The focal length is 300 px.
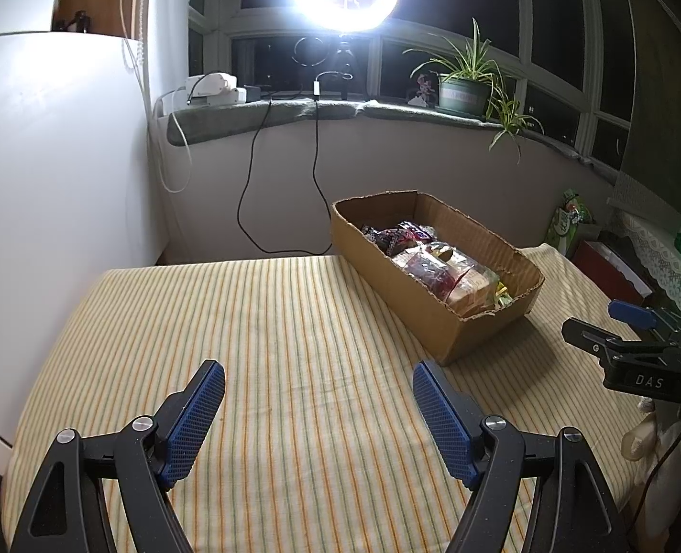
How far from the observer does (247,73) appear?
1.059 meters

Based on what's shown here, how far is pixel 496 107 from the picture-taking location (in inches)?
19.52

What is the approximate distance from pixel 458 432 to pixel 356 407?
0.163 metres

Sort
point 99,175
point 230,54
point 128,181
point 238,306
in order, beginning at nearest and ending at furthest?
point 238,306 → point 99,175 → point 128,181 → point 230,54

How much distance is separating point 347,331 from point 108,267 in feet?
1.360

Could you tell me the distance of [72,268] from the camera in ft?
0.936

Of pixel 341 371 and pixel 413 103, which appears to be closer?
pixel 341 371

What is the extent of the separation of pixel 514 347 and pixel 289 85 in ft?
4.432

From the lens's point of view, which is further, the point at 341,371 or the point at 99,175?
the point at 99,175

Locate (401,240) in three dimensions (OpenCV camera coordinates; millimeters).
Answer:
(79, -47, 370)

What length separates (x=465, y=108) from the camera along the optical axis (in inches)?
24.54

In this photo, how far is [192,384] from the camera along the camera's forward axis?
8.6 centimetres

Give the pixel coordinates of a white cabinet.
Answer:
[38,183]

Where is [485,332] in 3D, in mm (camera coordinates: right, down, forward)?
(138, 52, 252)

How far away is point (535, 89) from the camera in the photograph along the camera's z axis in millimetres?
1165

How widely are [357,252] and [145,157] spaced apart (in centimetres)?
51.0

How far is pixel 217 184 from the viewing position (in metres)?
0.586

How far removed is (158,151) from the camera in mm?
518
